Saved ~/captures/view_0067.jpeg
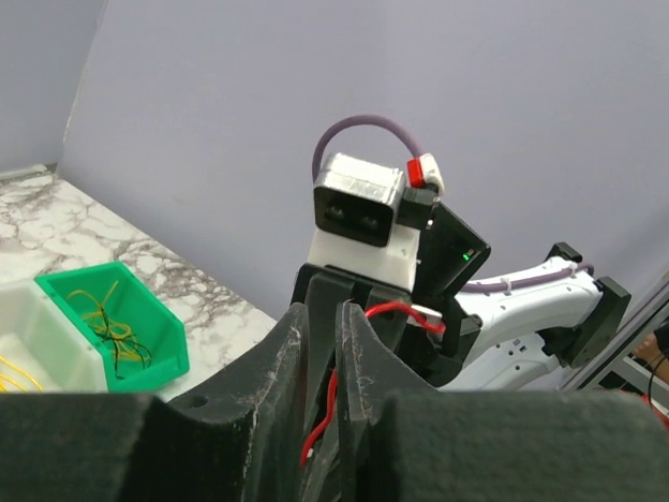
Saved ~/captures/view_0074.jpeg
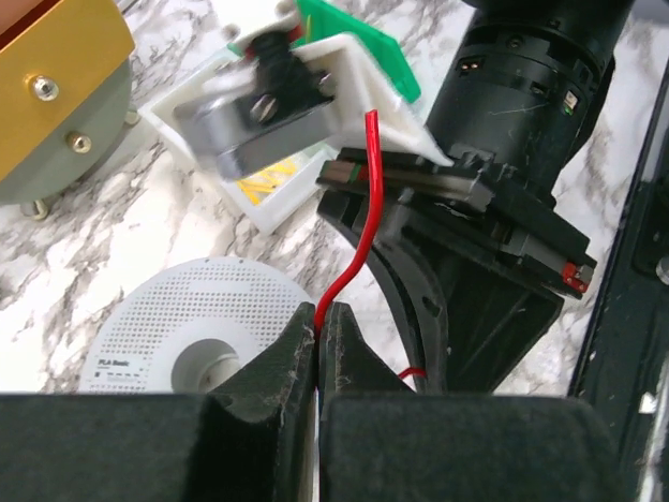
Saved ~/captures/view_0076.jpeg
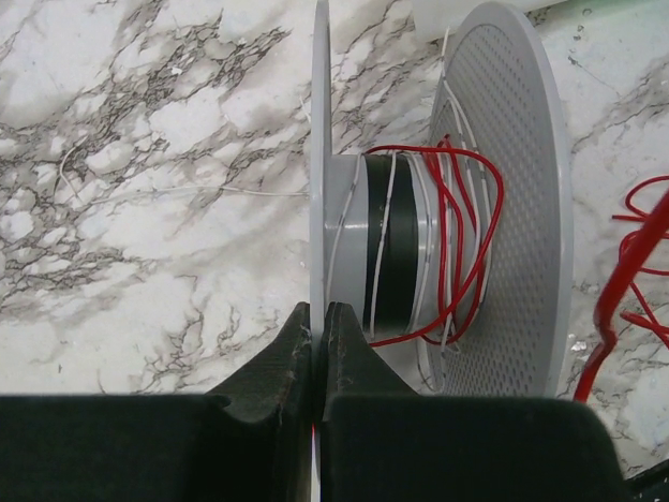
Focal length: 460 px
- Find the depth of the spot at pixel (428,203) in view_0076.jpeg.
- 174 millimeters
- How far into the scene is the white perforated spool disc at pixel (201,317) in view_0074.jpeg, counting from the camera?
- 378 millimeters
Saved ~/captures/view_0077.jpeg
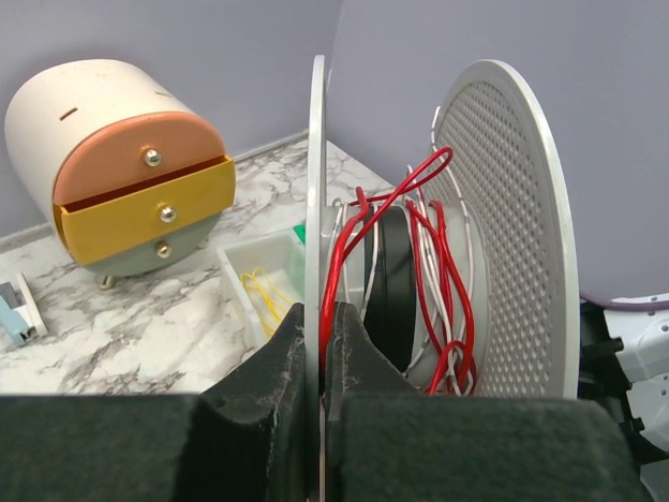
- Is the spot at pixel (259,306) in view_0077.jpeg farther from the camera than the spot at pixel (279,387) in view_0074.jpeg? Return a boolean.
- true
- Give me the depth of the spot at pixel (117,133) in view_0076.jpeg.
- 361 millimeters
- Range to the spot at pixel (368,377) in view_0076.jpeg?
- 86 millimeters
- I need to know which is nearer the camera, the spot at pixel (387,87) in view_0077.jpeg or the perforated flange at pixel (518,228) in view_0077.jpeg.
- the perforated flange at pixel (518,228) in view_0077.jpeg
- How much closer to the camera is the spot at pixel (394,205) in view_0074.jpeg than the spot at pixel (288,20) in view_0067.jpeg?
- 598 millimeters
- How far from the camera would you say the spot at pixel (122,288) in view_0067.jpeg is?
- 647 millimeters
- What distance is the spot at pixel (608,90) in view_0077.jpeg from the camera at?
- 647 millimeters
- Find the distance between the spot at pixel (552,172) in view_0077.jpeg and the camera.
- 121 millimeters
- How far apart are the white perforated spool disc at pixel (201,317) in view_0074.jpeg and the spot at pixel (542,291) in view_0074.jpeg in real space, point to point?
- 277 millimeters
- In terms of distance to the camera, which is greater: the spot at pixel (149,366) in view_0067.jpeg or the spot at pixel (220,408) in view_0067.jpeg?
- the spot at pixel (149,366) in view_0067.jpeg
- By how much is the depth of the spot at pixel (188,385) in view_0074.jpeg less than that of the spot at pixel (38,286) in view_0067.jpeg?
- 168 millimeters
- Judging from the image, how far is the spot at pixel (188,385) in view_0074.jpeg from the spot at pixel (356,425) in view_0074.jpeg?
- 386 millimeters
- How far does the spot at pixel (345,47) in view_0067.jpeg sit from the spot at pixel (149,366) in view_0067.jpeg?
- 555 millimeters
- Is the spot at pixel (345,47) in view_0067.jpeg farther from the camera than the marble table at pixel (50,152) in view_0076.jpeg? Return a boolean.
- true
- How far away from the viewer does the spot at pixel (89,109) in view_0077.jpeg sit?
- 534 millimeters
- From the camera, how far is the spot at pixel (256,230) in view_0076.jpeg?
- 335 millimeters
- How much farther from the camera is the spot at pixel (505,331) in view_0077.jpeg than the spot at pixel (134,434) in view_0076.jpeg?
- 110 millimeters
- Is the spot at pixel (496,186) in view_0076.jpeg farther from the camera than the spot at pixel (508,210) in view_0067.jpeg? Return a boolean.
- false
